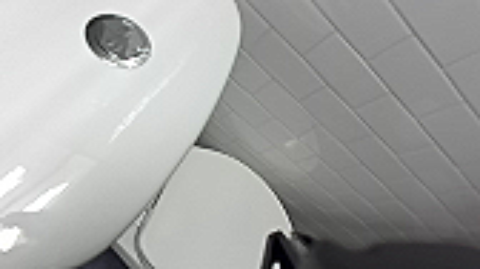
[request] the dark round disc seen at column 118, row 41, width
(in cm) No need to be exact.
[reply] 6 cm
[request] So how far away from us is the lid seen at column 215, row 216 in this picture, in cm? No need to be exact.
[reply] 65 cm
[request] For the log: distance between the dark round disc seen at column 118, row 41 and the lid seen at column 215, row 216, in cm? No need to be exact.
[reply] 50 cm
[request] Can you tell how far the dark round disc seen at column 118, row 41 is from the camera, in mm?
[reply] 251 mm
